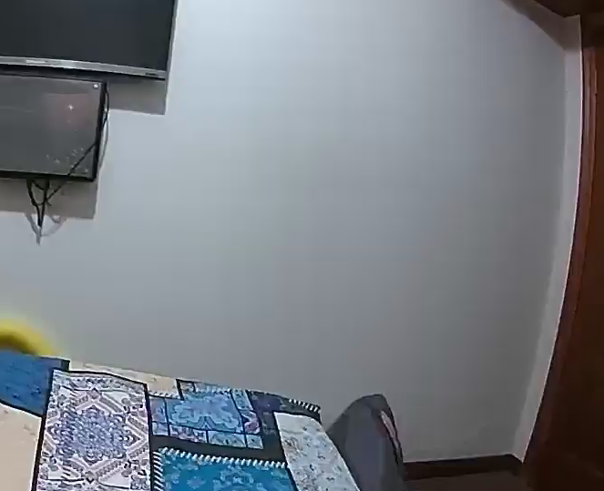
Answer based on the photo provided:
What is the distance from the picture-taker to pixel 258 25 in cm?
167.3

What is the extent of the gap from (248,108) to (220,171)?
8.52 inches

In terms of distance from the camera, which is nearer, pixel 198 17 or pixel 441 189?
pixel 198 17

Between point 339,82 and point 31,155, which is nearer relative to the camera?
point 31,155

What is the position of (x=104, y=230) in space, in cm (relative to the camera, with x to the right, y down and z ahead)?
(-56.0, -5.2, 153.4)

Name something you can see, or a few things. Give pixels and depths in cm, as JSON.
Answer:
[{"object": "television", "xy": [46, 2], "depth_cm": 134.8}, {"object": "wall", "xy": [250, 207], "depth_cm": 170.7}]

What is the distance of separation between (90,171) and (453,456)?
1785 millimetres

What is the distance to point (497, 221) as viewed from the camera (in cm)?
211.9

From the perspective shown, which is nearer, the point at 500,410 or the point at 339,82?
the point at 339,82

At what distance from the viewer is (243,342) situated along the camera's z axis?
1.74 metres

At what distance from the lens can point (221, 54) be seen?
1633 mm

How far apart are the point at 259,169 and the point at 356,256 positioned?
43.8cm

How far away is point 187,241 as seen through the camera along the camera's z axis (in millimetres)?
1637

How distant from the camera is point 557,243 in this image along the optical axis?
226.7 centimetres

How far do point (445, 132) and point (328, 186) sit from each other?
1.733ft

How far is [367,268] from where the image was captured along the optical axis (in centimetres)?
189.2

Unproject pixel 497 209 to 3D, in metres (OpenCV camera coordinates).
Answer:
(0.775, -0.161, 2.111)

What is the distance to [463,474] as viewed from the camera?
2.19m
